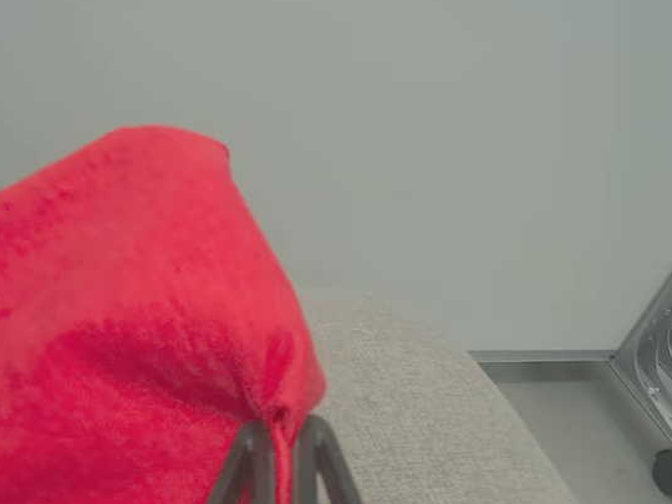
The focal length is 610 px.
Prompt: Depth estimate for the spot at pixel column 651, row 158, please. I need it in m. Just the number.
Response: 0.649

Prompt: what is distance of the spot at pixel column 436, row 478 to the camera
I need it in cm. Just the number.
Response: 21.8

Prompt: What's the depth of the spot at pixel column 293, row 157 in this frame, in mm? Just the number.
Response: 551

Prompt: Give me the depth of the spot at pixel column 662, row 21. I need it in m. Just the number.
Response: 0.572

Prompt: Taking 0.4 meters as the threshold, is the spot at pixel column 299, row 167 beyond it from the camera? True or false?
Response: true

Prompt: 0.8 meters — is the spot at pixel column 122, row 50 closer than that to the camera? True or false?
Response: true

